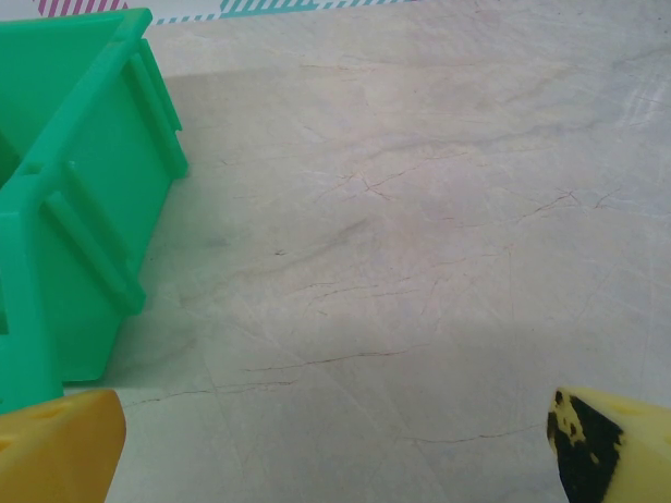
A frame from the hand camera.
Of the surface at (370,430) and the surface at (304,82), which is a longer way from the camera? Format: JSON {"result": "surface at (304,82)"}
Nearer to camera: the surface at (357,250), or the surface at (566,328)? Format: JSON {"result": "surface at (566,328)"}
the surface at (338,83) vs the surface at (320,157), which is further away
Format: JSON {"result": "surface at (338,83)"}
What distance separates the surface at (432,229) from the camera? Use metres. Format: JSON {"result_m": 0.205}
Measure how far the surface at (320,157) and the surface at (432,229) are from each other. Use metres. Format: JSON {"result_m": 0.080}
